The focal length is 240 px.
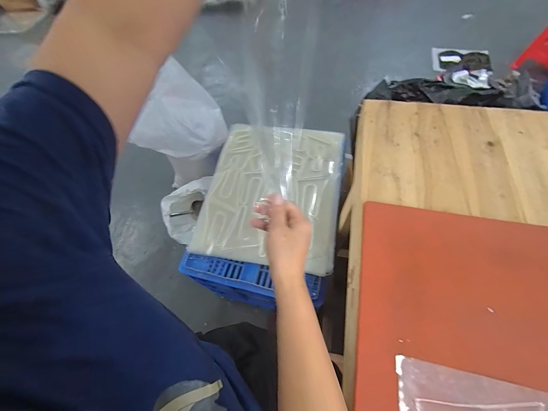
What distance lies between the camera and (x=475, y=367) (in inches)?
14.06

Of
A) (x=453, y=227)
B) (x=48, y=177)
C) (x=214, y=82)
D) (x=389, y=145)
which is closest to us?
(x=48, y=177)

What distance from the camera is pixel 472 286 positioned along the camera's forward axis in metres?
0.407

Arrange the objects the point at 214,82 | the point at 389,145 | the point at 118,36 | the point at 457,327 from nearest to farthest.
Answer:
the point at 118,36 < the point at 457,327 < the point at 389,145 < the point at 214,82

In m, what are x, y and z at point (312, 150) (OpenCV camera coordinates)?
(0.147, -0.208, 0.914)

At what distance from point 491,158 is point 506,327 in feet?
1.194

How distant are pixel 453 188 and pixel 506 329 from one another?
27.0 centimetres

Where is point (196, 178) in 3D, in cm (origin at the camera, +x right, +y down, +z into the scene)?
(-38.7, -13.5, 119.4)

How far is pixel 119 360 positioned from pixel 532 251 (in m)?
0.599

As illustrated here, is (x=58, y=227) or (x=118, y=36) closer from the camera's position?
(x=58, y=227)

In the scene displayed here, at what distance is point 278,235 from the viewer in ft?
0.926

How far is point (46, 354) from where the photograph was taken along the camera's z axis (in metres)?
0.160

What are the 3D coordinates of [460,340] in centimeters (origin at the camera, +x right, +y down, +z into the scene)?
(29.3, 21.3, 37.7)

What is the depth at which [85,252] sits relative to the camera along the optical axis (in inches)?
7.69

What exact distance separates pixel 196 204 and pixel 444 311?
3.436 feet

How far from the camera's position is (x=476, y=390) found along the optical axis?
1.124 ft

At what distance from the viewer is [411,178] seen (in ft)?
1.745

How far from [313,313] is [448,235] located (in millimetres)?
338

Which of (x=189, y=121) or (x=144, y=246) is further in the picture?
(x=144, y=246)

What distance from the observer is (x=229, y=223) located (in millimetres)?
817

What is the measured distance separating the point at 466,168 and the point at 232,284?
68.0cm

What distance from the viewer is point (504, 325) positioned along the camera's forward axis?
37.6 centimetres

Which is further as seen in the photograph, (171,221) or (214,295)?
(214,295)
